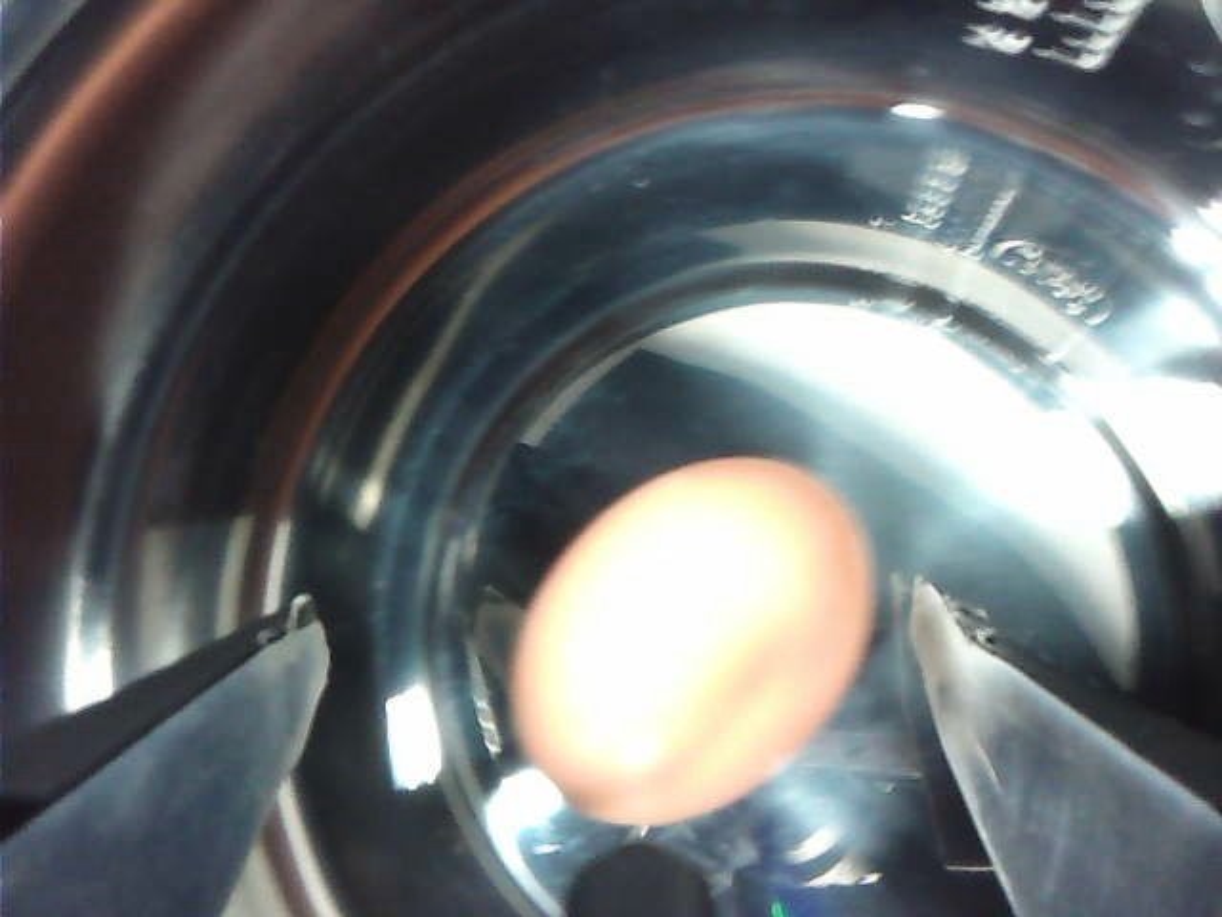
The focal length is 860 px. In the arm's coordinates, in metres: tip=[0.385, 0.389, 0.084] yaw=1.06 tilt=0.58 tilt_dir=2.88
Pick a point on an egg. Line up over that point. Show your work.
Egg: at (692, 633)
Going straight down, the gripper lands at: (625, 622)
Gap right in the picture ~ 0.012 m
Gap up in the picture ~ -0.001 m
Picture right, in the arm's axes = (cos(yaw), sin(yaw)) = (cos(1.06), sin(1.06)) = (0.489, 0.872)
Picture up, in the arm's axes = (-sin(yaw), cos(yaw)) = (-0.872, 0.489)
Move = gap right * picture right + gap up * picture up = 0.012 * (0.489, 0.872) + (-0.001) * (-0.872, 0.489) = (0.007, 0.010) m
New position = tip + move = (0.385, 0.389) + (0.007, 0.010) = (0.392, 0.399) m
Distance to move = sqrt(0.007**2 + 0.010**2) = 0.012 m
Lined up to begin with (within 0.02 m)? 0.012 < 0.02, so yes
